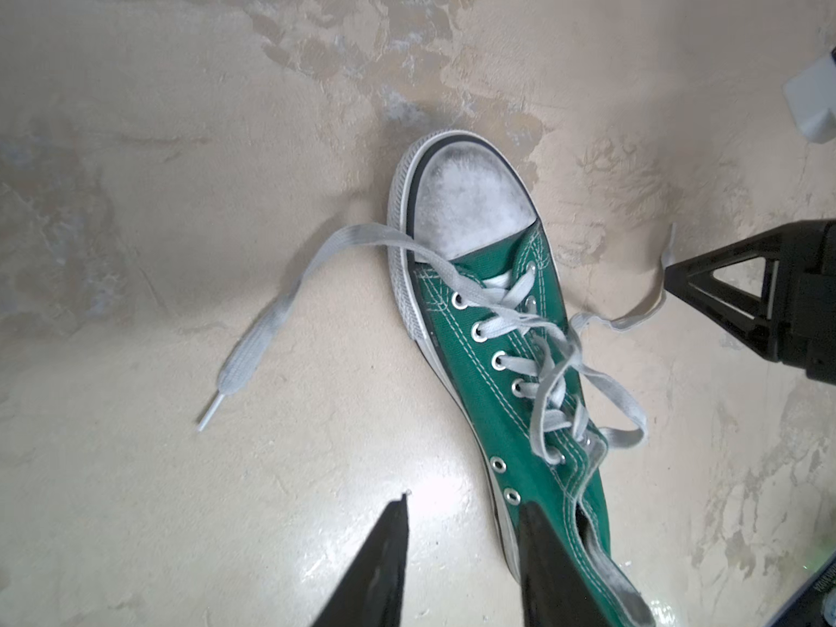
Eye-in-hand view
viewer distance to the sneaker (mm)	176
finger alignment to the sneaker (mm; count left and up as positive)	(-16, +2)
